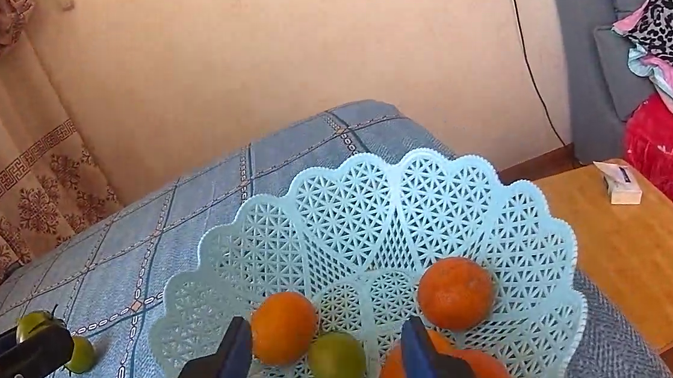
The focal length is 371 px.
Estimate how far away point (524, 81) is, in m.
1.119
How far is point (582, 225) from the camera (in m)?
0.728
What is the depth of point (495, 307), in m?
0.174
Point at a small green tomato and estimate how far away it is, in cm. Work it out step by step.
Pixel: (337, 361)
Edge pixels: (307, 364), (366, 364)
Apparent size = 366 - 307 = 59 px
Physical size ≈ 2.8 cm
Distance = focal length × physical size / apparent size = 371 × 2.8 / 59 = 17.6 cm
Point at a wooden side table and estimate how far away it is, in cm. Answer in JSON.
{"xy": [628, 249], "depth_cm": 62.0}
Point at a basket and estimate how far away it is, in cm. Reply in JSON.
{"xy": [369, 212], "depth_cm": 25.2}
